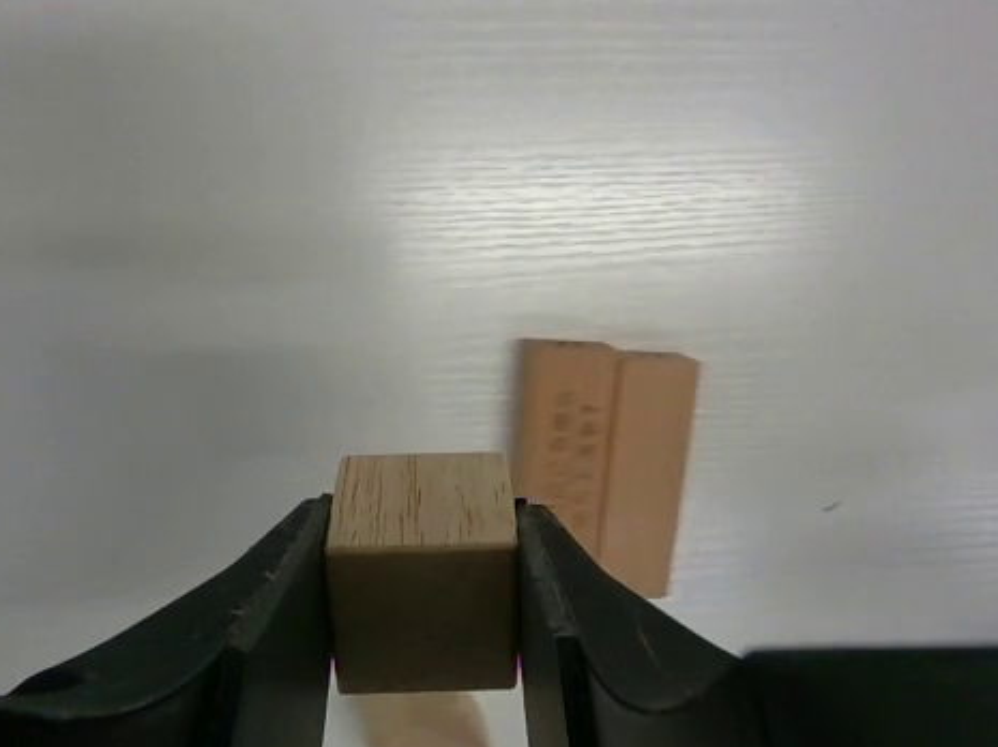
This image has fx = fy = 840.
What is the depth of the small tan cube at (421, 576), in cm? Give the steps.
Physical span ≈ 3.7 cm
Endpoints: (421, 456), (421, 690)
Span in the image = 690 − 456 = 234 px
Distance = focal length × physical span ÷ span in the image = 840 × 3.7 ÷ 234 = 13.3 cm
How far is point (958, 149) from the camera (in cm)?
25.1
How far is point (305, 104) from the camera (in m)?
0.220
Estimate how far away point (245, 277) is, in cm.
22.9
